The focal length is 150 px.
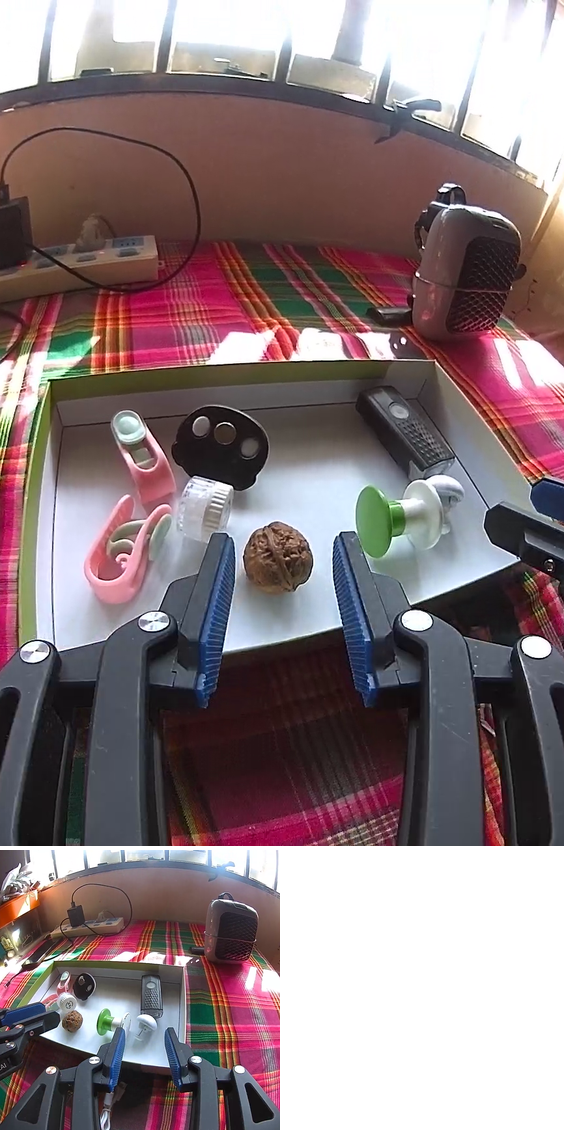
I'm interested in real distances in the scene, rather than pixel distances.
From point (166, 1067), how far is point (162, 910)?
0.477 meters

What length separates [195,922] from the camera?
17.77 inches

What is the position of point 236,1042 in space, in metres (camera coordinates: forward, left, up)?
(0.153, -0.126, -0.067)

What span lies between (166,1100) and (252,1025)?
0.532ft

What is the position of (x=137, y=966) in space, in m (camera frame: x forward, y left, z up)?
(0.225, 0.003, 0.036)

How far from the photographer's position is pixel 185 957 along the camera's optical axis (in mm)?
291

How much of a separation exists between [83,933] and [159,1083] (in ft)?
1.448

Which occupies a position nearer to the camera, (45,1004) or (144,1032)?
(144,1032)

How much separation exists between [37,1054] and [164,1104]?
0.580 feet

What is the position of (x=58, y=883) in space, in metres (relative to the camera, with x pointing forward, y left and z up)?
(0.402, 0.325, 0.425)

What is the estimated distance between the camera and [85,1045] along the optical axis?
16.6cm

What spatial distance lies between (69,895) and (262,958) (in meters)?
0.691

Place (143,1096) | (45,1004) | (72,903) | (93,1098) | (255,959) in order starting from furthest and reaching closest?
(72,903)
(255,959)
(45,1004)
(143,1096)
(93,1098)

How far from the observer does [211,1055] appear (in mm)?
147

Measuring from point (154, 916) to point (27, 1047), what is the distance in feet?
1.665

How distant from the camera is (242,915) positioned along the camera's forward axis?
0.193 meters

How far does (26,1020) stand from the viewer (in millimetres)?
101

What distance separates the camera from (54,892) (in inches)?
16.41

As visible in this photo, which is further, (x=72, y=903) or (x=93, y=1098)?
(x=72, y=903)

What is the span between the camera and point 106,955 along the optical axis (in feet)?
1.018

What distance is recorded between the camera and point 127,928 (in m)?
0.421

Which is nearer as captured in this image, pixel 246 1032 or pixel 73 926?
pixel 246 1032

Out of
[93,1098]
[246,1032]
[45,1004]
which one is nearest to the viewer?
[93,1098]
